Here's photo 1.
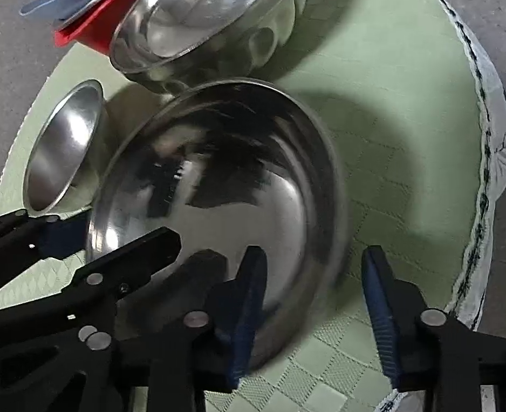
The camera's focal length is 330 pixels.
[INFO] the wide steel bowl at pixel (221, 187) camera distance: 158 millimeters
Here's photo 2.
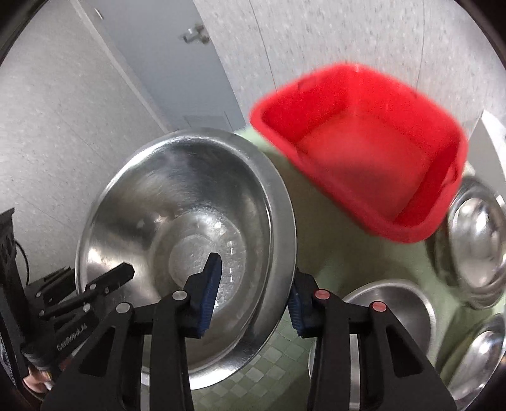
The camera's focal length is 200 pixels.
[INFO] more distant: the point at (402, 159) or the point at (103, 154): the point at (103, 154)
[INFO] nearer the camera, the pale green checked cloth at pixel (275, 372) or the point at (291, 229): the point at (291, 229)
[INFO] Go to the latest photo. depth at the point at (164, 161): 171 millimeters
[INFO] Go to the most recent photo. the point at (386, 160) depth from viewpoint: 229 millimeters
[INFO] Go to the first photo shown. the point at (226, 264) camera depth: 151 millimeters
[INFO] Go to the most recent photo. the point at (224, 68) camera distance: 685 millimeters
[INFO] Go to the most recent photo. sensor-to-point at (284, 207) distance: 109 millimeters
